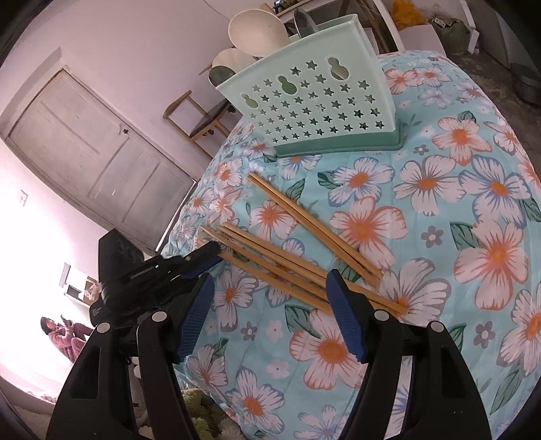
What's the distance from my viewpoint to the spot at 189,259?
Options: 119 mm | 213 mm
213 mm
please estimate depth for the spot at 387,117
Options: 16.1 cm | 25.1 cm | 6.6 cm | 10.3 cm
16.1 cm
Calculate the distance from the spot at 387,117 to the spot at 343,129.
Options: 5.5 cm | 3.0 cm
5.5 cm
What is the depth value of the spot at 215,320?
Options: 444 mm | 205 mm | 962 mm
205 mm
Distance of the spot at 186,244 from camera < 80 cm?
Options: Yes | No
Yes
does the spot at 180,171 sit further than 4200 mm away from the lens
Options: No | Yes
No
